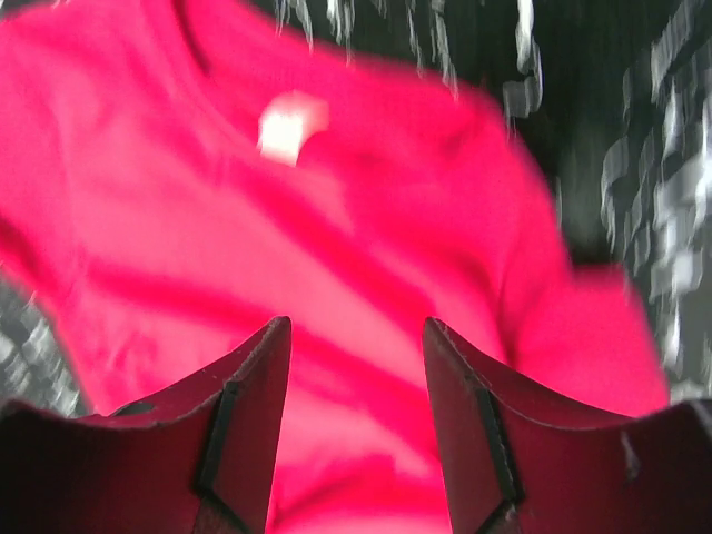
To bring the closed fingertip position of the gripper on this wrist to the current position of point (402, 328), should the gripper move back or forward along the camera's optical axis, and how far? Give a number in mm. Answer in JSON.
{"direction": "forward", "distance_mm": 110}

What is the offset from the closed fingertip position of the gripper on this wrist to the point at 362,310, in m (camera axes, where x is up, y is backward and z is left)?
(-0.004, -0.112, -0.003)

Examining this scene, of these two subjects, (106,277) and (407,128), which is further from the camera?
(106,277)

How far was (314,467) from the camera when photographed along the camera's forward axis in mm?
313

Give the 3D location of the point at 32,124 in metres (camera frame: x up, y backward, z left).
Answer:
(0.100, -0.290, 0.221)

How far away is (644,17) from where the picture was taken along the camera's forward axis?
0.182 meters

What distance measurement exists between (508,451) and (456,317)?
180mm

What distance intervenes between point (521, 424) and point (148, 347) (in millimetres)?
322

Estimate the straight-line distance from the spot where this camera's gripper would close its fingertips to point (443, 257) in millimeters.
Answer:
104

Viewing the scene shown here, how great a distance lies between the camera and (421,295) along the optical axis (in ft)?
0.808

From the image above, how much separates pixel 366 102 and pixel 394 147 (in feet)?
0.088

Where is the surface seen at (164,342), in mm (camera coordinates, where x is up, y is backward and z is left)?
(-52, -319, 145)

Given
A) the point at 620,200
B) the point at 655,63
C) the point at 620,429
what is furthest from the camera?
the point at 620,200

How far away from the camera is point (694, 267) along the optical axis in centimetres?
20.7

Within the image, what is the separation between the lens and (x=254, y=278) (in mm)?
277

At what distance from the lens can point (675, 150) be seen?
19.4 cm

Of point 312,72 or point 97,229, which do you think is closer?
point 312,72

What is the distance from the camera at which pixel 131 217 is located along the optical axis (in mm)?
292

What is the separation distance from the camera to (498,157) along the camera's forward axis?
215mm

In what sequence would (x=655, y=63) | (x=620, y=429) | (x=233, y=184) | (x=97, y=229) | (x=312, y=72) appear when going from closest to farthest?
1. (x=620, y=429)
2. (x=655, y=63)
3. (x=312, y=72)
4. (x=233, y=184)
5. (x=97, y=229)

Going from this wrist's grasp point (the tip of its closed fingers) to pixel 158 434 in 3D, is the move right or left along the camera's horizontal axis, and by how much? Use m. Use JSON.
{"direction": "left", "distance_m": 0.023}

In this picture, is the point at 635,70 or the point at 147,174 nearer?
the point at 635,70

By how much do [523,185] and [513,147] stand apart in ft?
0.063

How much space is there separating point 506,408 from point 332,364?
0.212m

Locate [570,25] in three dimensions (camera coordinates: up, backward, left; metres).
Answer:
(0.109, -0.190, -0.092)

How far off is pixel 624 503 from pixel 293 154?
9.01 inches

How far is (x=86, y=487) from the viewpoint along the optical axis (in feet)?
0.148
